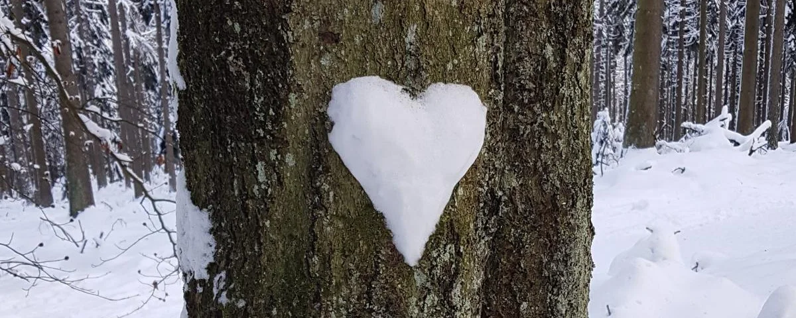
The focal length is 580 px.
Distance of the snow heart at (406, 150) from the lens, in meters? Roughly is fine. -> Its depth is about 0.68 m.
At what distance from the camera does the surface at (268, 249) appear, in meters? Roughly is fine. -> Around 0.69 m.
Estimate the camera's range to the surface at (292, 193). Use meters. Roughly is fine. -> I'd say 0.68 m.
How far into the scene is the surface at (211, 12), counting from the camera, in meters? Roughly is fine. -> Close to 0.68 m.
How much distance separates the camera from the surface at (339, 16), in meters? Roughly is fine. -> Roughly 0.67 m from the viewpoint.
